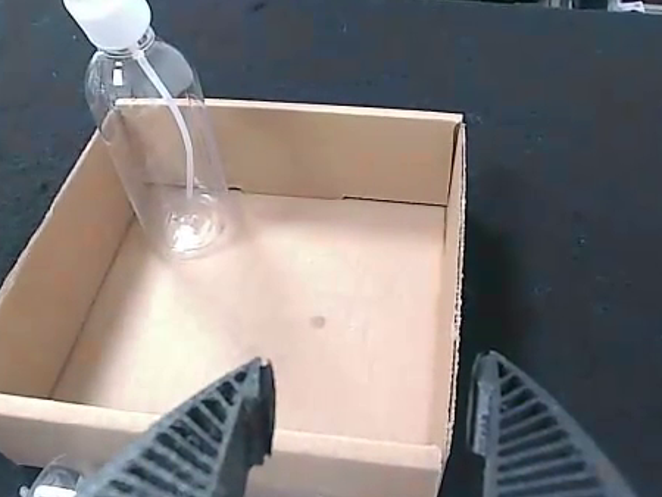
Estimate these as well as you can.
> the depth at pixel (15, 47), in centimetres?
Roughly 38.0 centimetres from the viewpoint.
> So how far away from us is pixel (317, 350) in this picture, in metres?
The depth is 0.252 metres.
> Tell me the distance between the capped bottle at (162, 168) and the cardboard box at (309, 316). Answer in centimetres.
Around 8.0 centimetres.
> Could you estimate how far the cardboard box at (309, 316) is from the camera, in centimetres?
26.2 centimetres, roughly.
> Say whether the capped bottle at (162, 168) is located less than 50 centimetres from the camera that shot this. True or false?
true
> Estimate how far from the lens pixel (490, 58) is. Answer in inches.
Depth: 13.9 inches.
